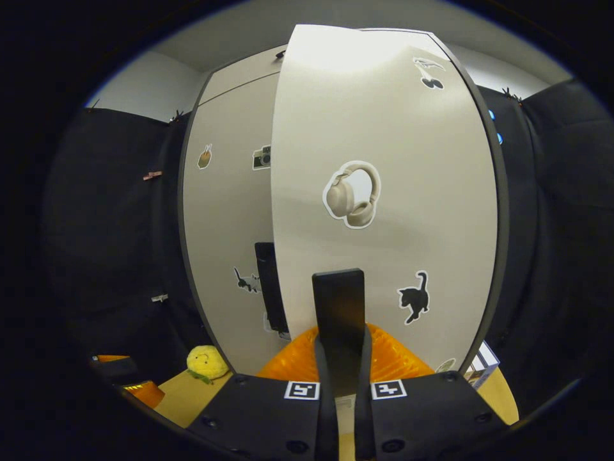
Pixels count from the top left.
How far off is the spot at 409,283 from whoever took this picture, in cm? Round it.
Its depth is about 15 cm.

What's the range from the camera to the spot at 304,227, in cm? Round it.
It's roughly 14 cm from the lens.

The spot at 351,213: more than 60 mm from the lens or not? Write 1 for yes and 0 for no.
1

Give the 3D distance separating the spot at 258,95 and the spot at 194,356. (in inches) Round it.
I get 33 in.

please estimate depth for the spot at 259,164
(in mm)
Close to 265 mm.

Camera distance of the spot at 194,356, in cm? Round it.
Somewhere near 51 cm.

